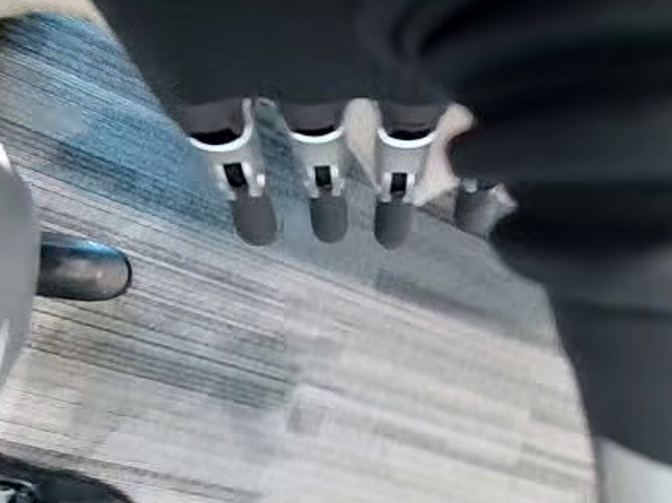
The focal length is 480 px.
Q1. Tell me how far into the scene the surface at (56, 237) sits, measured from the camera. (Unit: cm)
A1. 51.3 cm.

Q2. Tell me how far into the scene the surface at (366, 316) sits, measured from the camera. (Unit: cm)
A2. 59.1 cm.

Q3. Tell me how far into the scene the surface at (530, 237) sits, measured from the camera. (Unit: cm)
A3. 7.0 cm.

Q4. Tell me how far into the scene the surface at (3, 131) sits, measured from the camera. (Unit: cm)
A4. 50.3 cm.

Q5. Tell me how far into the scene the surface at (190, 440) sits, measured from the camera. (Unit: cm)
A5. 53.7 cm.

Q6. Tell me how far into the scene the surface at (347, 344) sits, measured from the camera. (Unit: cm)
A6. 58.4 cm.

